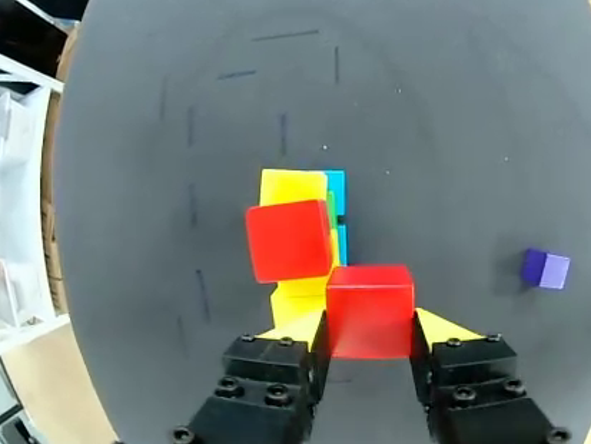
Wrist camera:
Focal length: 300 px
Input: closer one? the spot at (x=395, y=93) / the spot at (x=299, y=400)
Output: spot at (x=299, y=400)
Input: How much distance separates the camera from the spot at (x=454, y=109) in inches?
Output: 8.2
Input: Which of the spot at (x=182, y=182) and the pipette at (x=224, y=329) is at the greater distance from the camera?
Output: can't see any pipette
